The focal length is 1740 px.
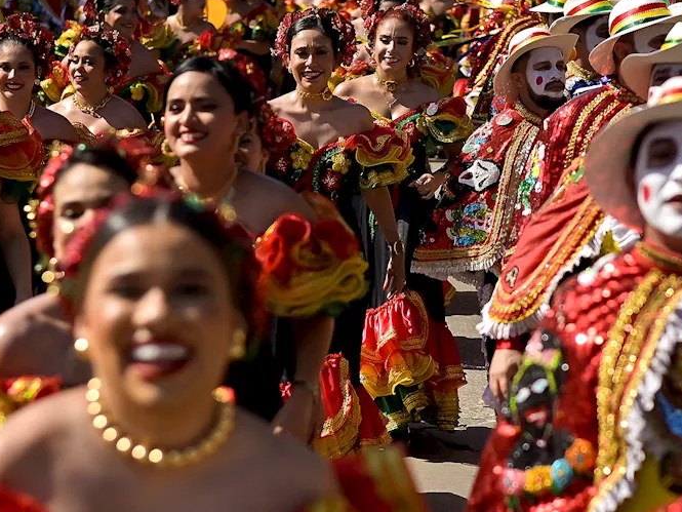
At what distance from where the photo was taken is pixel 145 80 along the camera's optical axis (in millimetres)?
10338

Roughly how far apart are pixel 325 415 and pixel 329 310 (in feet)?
6.49

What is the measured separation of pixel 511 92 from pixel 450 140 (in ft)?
4.25

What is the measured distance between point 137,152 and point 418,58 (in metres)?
5.27

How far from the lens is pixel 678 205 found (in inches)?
146

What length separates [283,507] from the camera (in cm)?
299

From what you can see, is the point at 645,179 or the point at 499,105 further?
the point at 499,105

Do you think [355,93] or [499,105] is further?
[355,93]

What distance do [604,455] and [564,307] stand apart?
374mm

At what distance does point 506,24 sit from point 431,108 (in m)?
1.67

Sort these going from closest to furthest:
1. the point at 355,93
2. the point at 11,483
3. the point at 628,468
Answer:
the point at 11,483, the point at 628,468, the point at 355,93

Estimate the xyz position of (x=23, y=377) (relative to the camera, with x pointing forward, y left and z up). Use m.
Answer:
(3.73, 0.67, -0.26)

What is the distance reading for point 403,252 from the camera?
26.0ft

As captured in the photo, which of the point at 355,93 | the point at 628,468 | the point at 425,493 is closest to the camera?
the point at 628,468

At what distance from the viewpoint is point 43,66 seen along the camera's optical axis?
339 inches

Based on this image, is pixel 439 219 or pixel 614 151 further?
pixel 439 219

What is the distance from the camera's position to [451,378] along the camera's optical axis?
8.20 metres

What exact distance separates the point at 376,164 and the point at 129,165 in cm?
344

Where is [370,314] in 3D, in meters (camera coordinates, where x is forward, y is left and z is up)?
(8.27, -0.14, -0.28)

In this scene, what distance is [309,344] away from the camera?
15.3 feet

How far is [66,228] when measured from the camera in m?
3.91

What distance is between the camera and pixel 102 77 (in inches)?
341

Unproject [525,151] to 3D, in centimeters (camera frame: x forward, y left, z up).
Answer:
(699, -74, 42)
